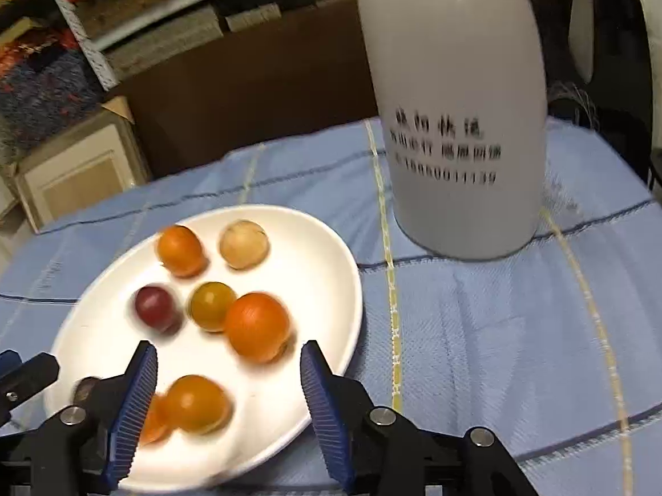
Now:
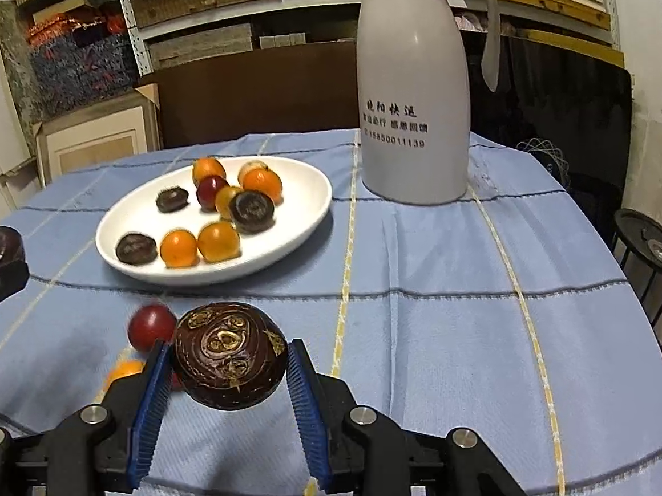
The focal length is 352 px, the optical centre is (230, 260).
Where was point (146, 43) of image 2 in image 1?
[104, 53]
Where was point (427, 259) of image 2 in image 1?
[510, 385]
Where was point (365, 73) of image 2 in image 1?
[386, 64]
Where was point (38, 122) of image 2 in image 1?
[14, 162]
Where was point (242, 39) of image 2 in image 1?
[207, 25]
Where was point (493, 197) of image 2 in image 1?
[577, 226]
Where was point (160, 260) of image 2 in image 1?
hidden
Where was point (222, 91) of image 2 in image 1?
[198, 88]
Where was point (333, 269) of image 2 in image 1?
hidden
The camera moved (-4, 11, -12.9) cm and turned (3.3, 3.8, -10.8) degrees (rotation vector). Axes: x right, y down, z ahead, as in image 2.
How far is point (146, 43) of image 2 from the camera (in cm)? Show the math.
In image 1: (104, 53)
Lens distortion: too large to triangulate
Estimated depth: about 112.3 cm
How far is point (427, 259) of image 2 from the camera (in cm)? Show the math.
In image 1: (510, 385)
Lens distortion: too large to triangulate
Estimated depth: about 27.9 cm
